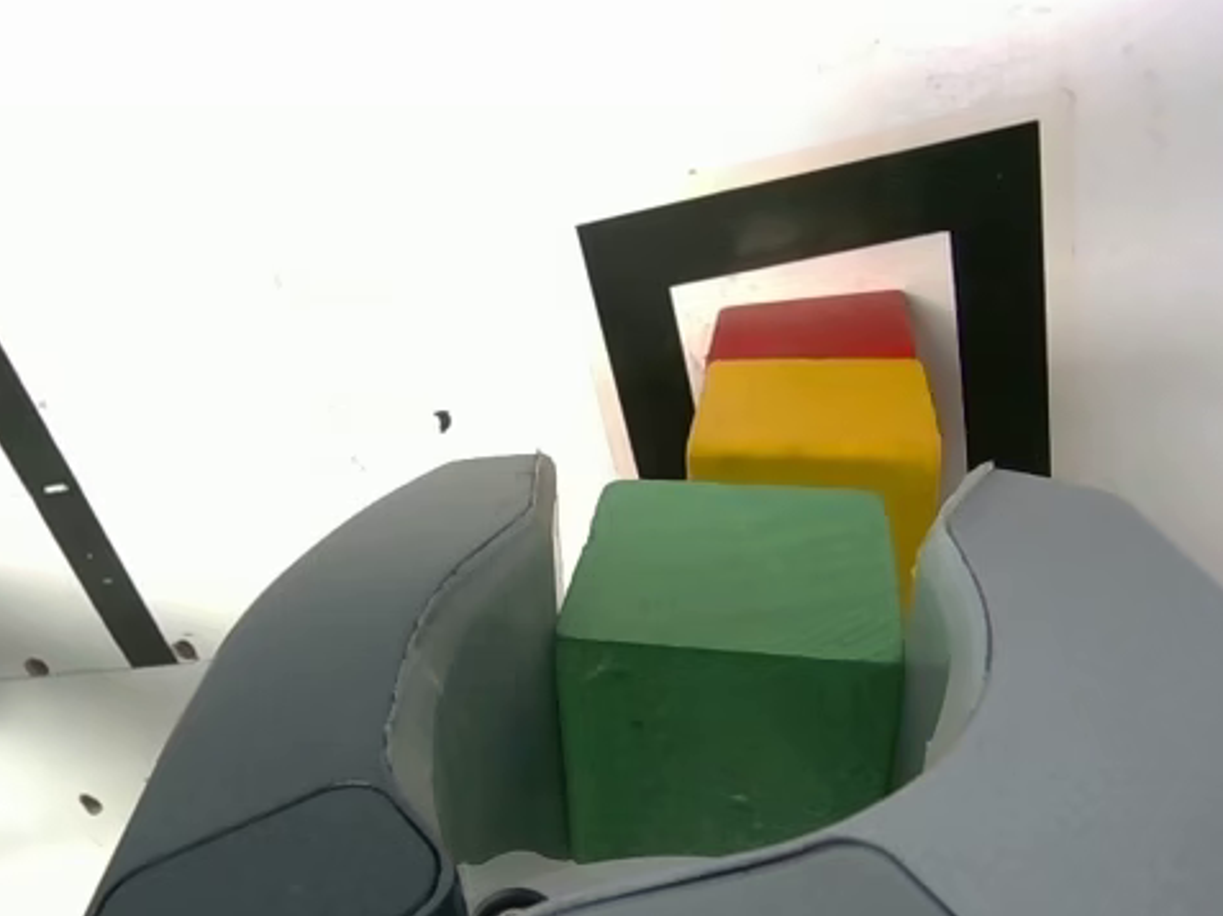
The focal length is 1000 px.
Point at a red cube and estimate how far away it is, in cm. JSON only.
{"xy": [808, 329], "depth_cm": 20.8}
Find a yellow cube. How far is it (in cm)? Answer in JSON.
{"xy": [814, 437], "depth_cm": 16.6}
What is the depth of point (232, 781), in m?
0.077
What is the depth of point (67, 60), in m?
0.235
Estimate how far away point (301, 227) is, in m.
0.244
